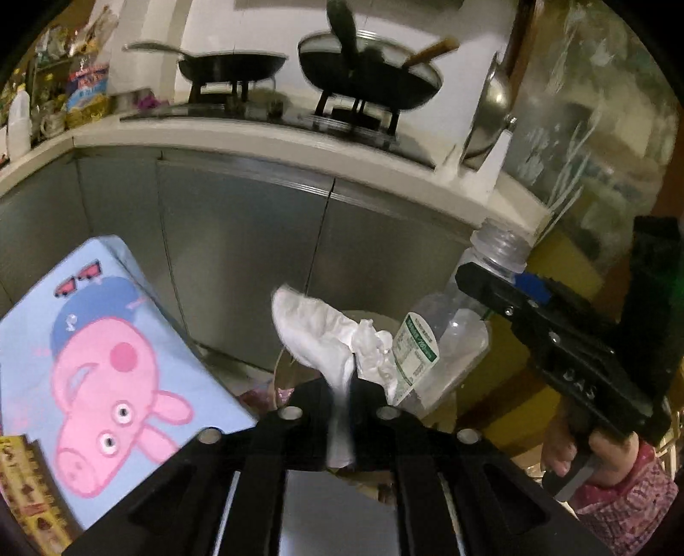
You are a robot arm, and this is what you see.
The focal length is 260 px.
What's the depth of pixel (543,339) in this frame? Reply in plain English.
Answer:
The range from the camera to pixel (543,339) is 3.4in.
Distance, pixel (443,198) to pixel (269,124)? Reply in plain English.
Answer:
The estimated distance from pixel (269,124) to pixel (443,198) is 12.8in.
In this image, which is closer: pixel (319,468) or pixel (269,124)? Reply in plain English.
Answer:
Comparing pixel (319,468) with pixel (269,124), the nearer to the camera is pixel (319,468).
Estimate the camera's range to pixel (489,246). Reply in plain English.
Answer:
Along the camera's viewing axis, pixel (489,246) is 5.3in out.
